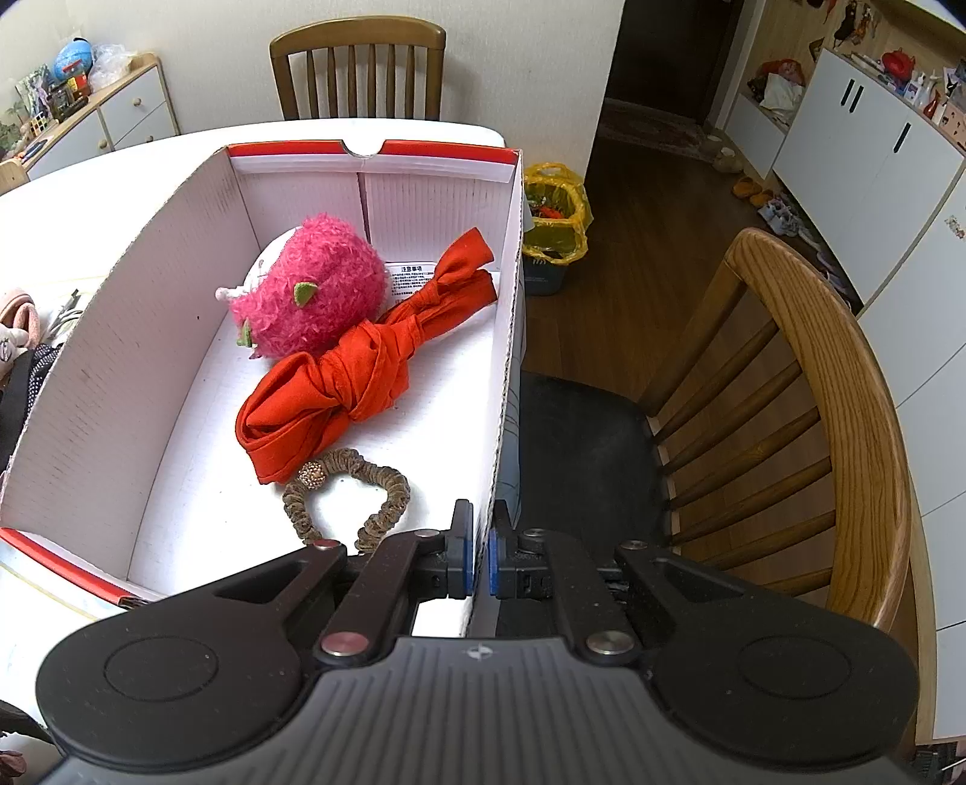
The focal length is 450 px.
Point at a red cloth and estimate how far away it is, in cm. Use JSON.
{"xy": [307, 401], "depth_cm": 21.6}
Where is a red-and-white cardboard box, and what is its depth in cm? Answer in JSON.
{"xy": [132, 489], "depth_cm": 20.4}
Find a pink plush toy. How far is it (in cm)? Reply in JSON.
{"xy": [326, 282], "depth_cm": 21.7}
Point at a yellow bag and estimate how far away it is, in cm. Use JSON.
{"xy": [558, 241], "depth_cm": 124.8}
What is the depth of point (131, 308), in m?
0.196
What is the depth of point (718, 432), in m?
0.514
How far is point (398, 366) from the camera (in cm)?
23.9
